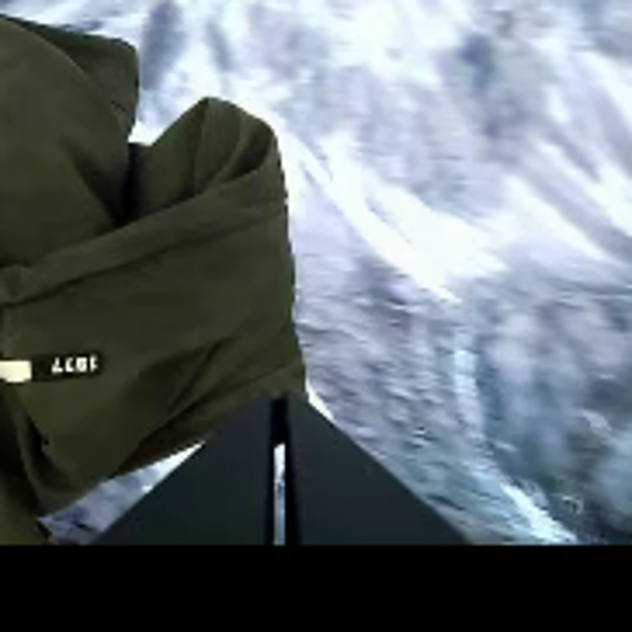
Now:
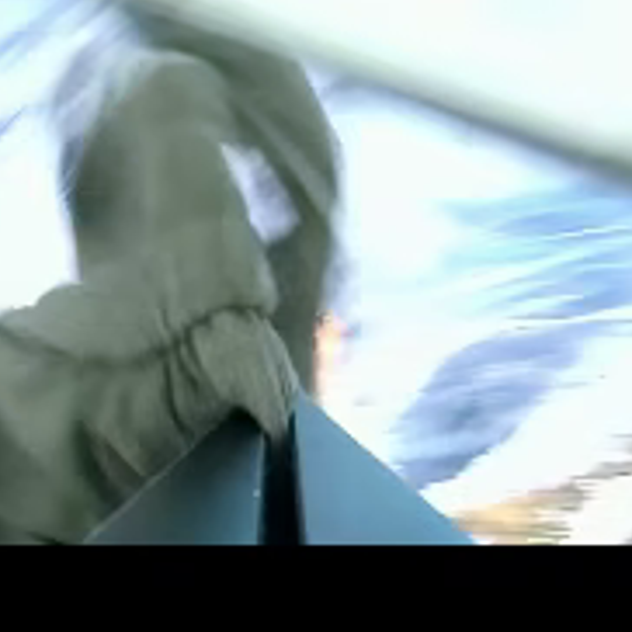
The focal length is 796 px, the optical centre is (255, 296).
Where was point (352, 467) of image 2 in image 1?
on the gripper
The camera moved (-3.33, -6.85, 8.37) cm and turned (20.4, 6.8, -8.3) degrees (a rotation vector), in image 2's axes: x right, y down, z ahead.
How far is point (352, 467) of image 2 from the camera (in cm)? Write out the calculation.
Same point in image 1: it moves with the camera, so can't triangulate
Depth ≈ 14.9 cm
